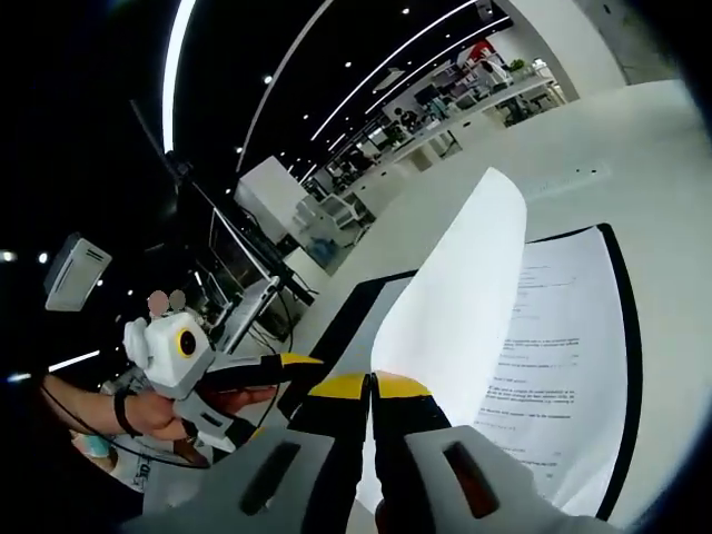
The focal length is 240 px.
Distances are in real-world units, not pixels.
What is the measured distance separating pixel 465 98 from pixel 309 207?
10.054ft

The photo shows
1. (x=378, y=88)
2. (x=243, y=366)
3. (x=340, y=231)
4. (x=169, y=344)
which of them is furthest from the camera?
(x=378, y=88)

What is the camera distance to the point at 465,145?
73.43 inches

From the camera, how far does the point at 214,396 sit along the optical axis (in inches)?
7.25

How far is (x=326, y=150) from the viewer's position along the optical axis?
5200 millimetres

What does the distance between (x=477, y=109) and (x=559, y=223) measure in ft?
7.364

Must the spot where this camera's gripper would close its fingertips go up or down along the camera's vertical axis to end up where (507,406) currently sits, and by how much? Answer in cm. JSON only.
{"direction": "down", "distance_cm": 3.8}

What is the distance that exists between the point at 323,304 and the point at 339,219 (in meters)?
2.930

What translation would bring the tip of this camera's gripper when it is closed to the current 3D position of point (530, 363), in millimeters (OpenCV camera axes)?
(126, 10, 16)

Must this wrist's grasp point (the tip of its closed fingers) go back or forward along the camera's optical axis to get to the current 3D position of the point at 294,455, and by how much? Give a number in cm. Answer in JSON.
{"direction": "back", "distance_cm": 7.6}

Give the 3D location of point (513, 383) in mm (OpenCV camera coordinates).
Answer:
(115, 86, 141)

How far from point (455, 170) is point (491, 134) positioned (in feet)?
5.290

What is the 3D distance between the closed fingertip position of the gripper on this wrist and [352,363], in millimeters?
210

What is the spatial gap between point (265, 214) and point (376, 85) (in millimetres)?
4232

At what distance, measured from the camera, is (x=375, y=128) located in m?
4.800

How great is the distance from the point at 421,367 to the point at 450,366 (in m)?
0.021

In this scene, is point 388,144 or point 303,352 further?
point 388,144

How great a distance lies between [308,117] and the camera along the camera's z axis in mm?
4110

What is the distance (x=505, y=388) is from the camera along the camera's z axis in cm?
14.2

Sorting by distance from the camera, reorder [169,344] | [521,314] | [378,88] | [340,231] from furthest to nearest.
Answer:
1. [378,88]
2. [340,231]
3. [521,314]
4. [169,344]

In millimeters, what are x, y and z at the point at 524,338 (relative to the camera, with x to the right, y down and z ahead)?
(135, 57, 161)

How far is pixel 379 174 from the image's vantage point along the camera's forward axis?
2.634 meters

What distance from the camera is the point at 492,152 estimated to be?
566 millimetres

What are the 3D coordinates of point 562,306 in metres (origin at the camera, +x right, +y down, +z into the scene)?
(0.172, 0.030, 0.150)

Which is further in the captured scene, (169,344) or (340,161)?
(340,161)

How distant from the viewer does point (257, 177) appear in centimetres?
414.8
